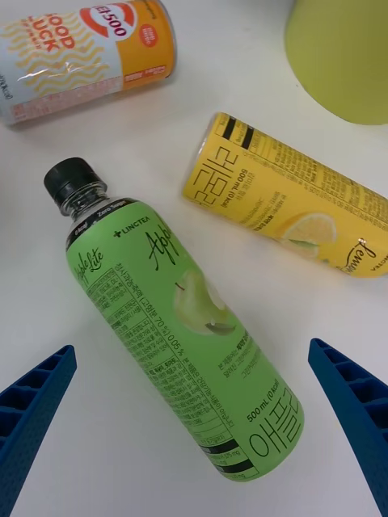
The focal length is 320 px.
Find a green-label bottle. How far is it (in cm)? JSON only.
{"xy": [182, 323], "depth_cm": 16.4}
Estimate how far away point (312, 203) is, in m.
0.205
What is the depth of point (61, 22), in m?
0.200
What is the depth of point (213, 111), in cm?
27.5
